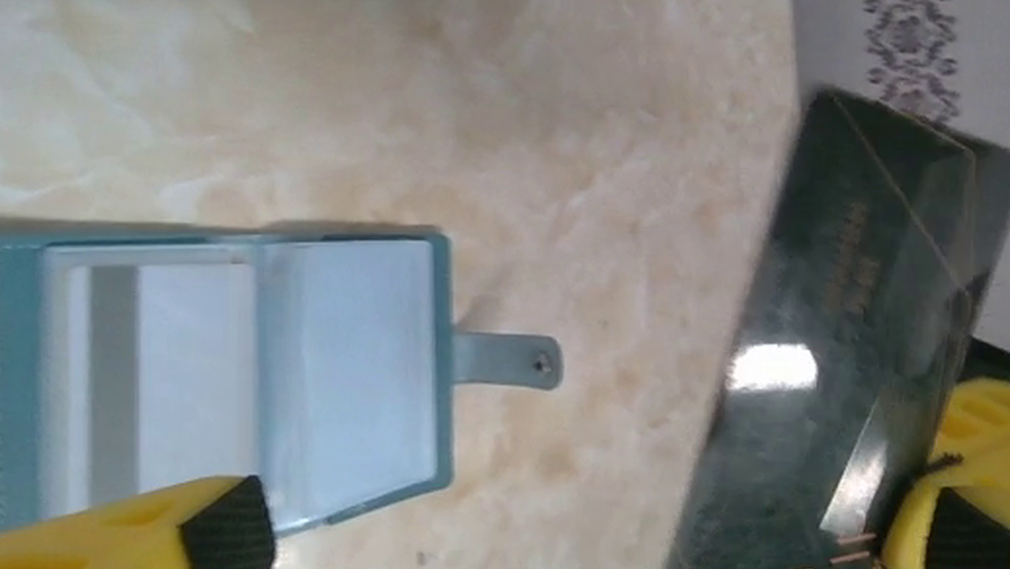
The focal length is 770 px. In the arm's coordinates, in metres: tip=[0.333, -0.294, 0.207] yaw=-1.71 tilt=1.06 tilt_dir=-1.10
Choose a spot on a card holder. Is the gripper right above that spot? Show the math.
Card holder: at (299, 360)
Spot straight below the gripper: (22, 394)
Error right in the picture ≈ 0.080 m
Error up in the picture ≈ 0.004 m
Picture right, in the arm's axes = (cos(yaw), sin(yaw)) = (cos(-1.71), sin(-1.71)) = (-0.139, -0.990)
Picture up, in the arm's axes = (-sin(yaw), cos(yaw)) = (0.990, -0.139)
Move = error right × picture right + error up × picture up = 0.080 × (-0.139, -0.990) + 0.004 × (0.990, -0.139) = (-0.007, -0.080) m
Goal = tip + move = (0.333, -0.294) + (-0.007, -0.080) = (0.326, -0.374) m
Distance to move = √((-0.007)² + (-0.080)²) = 0.080 m
Lined up (within 0.02 m)? 0.080 ≥ 0.02, so no
